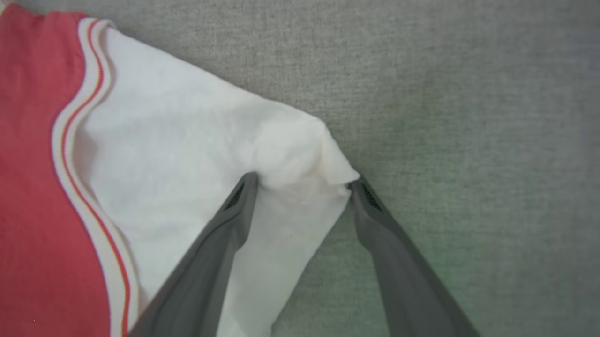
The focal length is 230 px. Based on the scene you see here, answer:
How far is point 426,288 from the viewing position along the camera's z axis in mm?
59

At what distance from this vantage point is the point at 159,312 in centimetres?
5.3

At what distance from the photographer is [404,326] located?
5.7cm

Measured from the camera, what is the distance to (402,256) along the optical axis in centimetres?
6.7

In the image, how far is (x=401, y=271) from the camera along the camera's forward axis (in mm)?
65

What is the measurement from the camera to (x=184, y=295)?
58 millimetres

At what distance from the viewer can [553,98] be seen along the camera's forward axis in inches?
3.12

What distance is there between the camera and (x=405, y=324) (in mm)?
57
